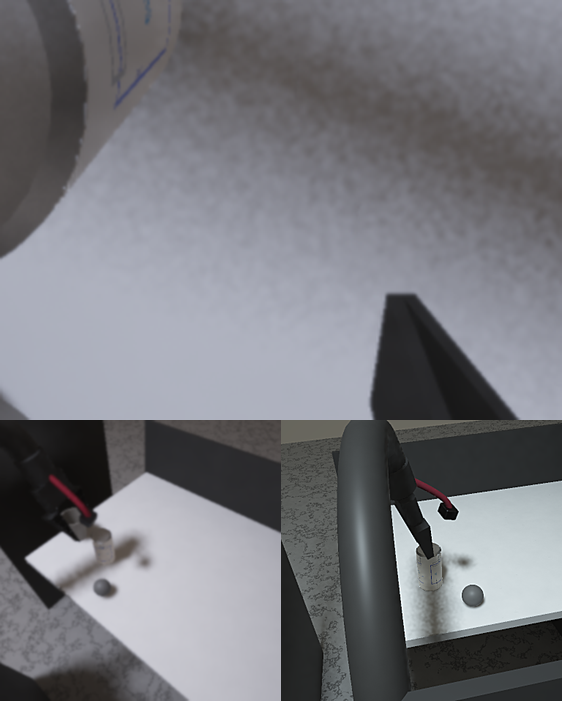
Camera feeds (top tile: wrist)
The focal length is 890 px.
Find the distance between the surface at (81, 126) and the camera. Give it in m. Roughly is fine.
0.13m
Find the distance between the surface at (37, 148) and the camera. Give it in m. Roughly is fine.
0.12m
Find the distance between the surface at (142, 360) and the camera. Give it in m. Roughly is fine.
0.27m
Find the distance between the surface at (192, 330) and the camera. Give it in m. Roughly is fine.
0.27m
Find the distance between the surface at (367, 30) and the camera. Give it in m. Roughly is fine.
0.24m
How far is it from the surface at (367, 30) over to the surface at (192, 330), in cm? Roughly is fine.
10cm
